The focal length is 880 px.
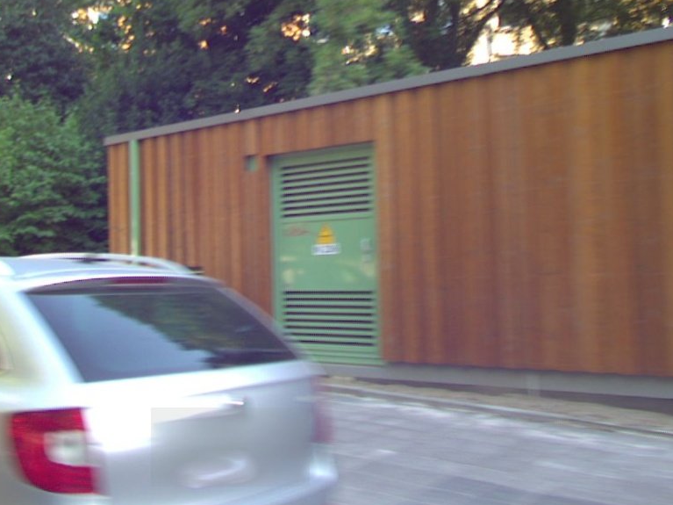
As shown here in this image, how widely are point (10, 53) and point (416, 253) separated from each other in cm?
1381

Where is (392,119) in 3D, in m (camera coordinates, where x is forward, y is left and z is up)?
(8.79, -0.54, 1.29)

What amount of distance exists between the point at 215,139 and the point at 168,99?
510cm

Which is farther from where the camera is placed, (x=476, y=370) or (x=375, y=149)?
(x=375, y=149)

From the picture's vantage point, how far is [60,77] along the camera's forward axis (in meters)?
19.4

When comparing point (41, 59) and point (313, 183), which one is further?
point (41, 59)

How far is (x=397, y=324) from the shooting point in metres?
8.70

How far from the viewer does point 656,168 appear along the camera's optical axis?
7.32 metres

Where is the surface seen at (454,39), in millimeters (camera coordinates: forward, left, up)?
(15557, -2024, 3636)

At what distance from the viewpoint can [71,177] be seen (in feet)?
42.4

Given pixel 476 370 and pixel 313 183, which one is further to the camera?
pixel 313 183

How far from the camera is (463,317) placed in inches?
328

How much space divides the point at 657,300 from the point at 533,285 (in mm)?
1045

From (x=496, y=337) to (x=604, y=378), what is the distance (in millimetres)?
982

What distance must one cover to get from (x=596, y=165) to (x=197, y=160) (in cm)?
478

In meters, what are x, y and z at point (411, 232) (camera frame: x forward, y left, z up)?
(8.62, -0.71, 0.20)

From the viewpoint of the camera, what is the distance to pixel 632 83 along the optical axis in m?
7.44

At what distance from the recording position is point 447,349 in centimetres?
844

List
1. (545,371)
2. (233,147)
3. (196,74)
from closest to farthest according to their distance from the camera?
(545,371) → (233,147) → (196,74)

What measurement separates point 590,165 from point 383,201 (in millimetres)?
2093

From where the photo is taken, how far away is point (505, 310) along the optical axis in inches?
318

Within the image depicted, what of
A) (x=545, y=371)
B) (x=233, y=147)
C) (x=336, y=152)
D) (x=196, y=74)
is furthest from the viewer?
(x=196, y=74)

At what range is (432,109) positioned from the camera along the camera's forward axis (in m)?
8.51
